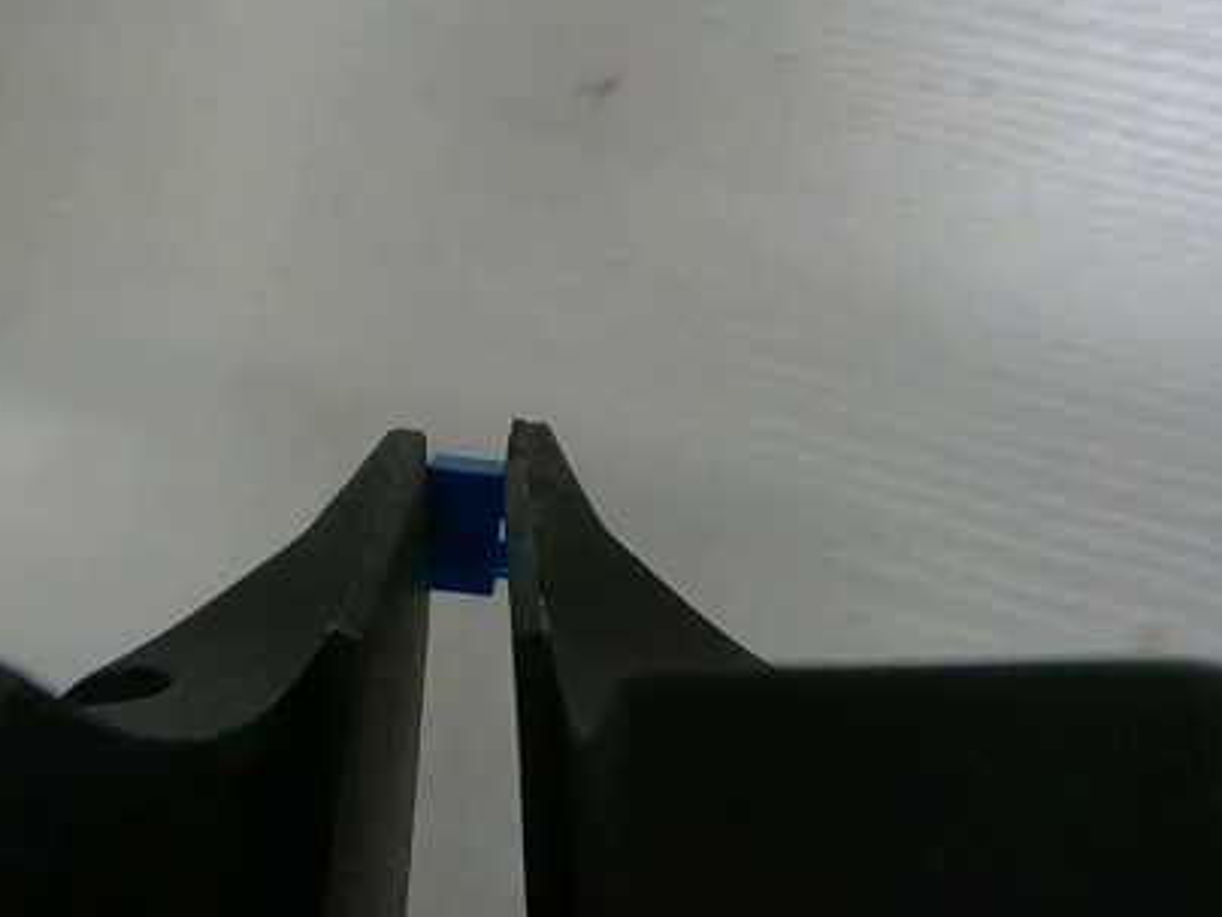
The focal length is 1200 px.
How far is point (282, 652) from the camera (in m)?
0.081
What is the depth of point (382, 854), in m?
0.094
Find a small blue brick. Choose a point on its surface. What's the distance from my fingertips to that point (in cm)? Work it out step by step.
Where the fingertips would meet: pixel (472, 454), depth ≈ 14.9 cm
Small blue brick: pixel (461, 519), depth ≈ 13.9 cm
Forward = object depth - fingertip depth = 13.9 - 14.9 = -1.0 cm
Right of the fingertips ≈ -0.1 cm
Down from the fingertips ≈ 0.6 cm
Straight-line distance = sqrt(forward^2 + right^2 + down^2) = sqrt((-1.0)^2 + (-0.1)^2 + 0.6^2) = 1.2 cm
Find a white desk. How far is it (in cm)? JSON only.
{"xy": [902, 167], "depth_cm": 18.8}
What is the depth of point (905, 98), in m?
0.188
